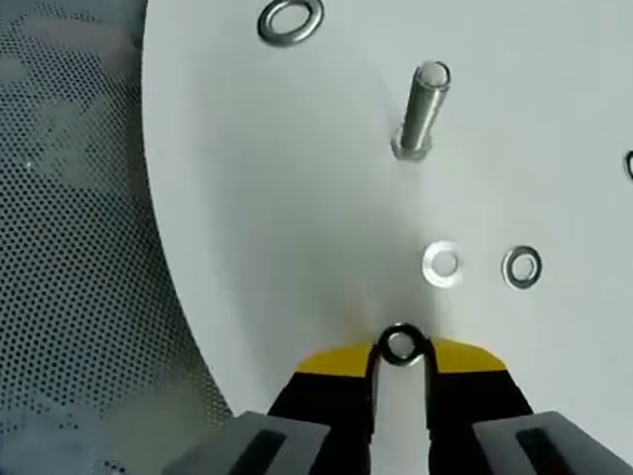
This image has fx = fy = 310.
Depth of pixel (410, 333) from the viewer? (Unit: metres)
0.126 m
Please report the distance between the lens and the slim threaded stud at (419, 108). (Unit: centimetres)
8.0 cm
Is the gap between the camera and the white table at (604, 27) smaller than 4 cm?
no
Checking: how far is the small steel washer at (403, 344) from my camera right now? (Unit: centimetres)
12.7 cm
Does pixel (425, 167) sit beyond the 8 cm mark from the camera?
yes
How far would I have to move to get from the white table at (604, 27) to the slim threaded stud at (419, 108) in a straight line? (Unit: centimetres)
17.5 cm
